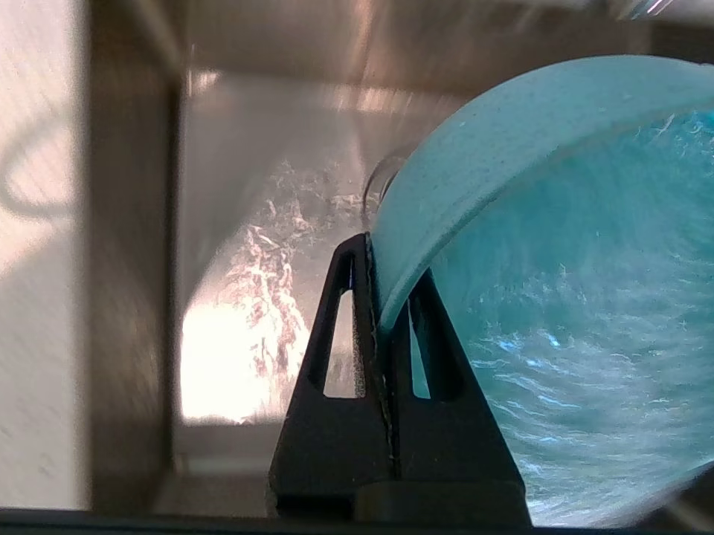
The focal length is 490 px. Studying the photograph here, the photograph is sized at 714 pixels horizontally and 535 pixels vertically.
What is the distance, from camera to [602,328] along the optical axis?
0.528ft

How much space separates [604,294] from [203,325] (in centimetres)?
35.9

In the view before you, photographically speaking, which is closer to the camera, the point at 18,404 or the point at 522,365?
the point at 522,365

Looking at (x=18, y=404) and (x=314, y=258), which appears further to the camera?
(x=314, y=258)

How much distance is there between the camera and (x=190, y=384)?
44.2 centimetres

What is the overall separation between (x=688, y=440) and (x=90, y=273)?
0.808 feet

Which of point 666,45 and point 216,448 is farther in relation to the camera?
point 216,448

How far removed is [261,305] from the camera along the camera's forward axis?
454 mm

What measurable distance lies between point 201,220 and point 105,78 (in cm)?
19.6

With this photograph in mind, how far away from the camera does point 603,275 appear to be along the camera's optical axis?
15.9cm

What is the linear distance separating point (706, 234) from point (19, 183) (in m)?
0.269

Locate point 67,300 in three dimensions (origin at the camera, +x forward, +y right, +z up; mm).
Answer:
(225, -140, -16)

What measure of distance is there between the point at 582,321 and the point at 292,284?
32.7 centimetres

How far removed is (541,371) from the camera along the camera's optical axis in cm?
16.2

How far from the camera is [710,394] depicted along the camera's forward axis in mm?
148

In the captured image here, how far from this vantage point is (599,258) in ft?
0.518

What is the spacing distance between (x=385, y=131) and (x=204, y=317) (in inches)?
9.50

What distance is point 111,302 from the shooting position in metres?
0.258

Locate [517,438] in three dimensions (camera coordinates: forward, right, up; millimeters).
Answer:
(155, 50, -54)

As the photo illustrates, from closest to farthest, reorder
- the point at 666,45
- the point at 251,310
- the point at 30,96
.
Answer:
the point at 30,96 < the point at 666,45 < the point at 251,310

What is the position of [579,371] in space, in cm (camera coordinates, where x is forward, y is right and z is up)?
(16.1, 7.1, -3.4)

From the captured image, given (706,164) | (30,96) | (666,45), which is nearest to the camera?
(706,164)

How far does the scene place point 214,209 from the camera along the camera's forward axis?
429 millimetres
